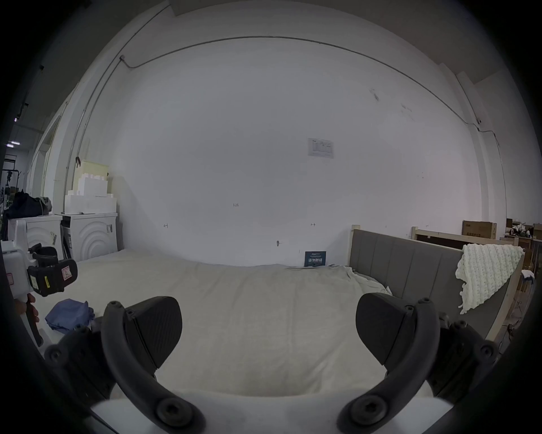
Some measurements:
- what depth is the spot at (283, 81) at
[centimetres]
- about 118.3 centimetres
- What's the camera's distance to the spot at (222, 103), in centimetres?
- about 118.4 centimetres
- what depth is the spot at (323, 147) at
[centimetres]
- about 121.6 centimetres
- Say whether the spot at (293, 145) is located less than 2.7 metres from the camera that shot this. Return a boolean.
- true
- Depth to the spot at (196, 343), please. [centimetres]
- about 35.9 centimetres
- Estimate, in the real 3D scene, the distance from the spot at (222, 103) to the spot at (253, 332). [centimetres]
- about 165.3 centimetres
